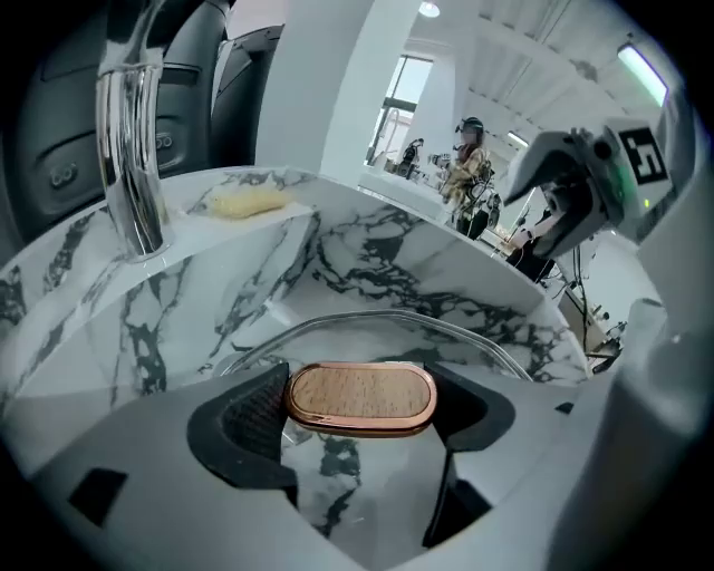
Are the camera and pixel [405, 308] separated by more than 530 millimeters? No.
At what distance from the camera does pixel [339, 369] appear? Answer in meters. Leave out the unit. 0.079
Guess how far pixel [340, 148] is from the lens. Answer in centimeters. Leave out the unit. 33.9
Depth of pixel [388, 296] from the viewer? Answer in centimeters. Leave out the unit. 25.3
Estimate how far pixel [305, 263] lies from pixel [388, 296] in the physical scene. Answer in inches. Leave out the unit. 5.6
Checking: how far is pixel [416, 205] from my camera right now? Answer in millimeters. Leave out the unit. 509
